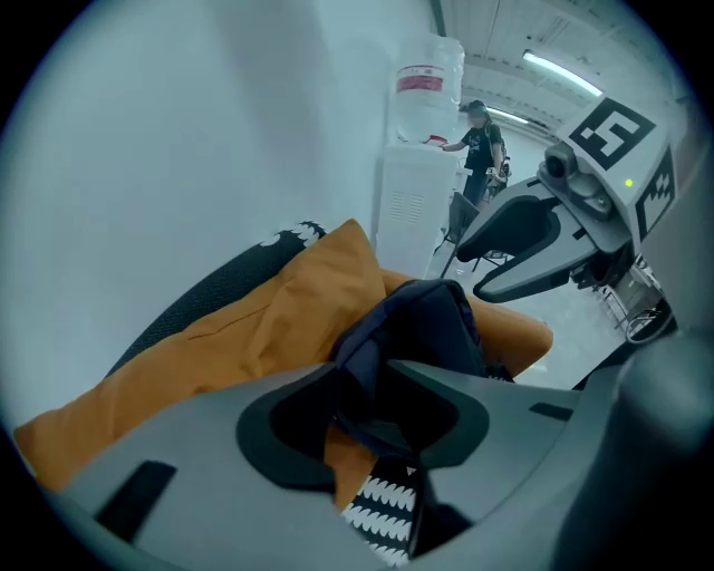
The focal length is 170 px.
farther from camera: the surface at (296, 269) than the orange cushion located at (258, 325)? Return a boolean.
true
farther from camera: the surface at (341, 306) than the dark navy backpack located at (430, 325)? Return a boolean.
true
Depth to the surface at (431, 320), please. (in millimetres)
about 148 mm
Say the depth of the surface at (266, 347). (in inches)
about 5.2 in
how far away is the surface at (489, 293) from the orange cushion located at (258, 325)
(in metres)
about 0.201 m
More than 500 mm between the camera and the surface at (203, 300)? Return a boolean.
false
